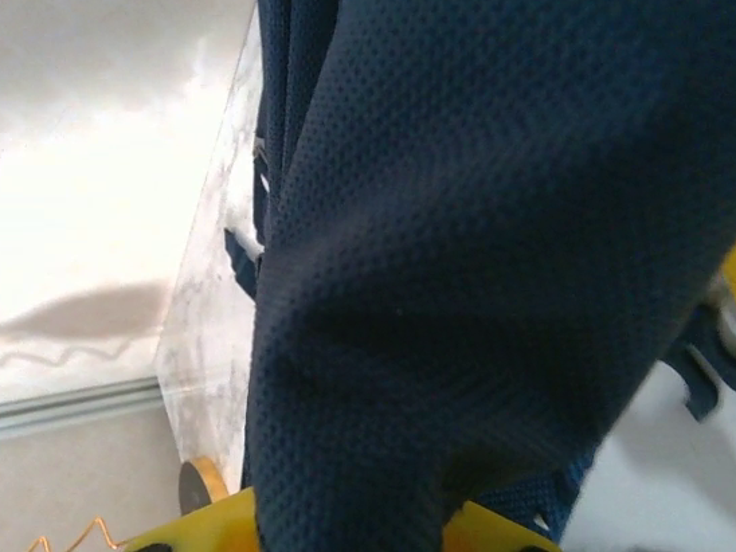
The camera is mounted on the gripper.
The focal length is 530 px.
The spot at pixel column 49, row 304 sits 0.601 metres from the camera.
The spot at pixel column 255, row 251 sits 0.477 metres from the camera.
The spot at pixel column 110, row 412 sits 0.808 metres from the camera.
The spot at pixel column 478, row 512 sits 0.072 metres from the camera.
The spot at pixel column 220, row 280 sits 0.549 metres from the camera.
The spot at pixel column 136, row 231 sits 0.575 metres from the camera.
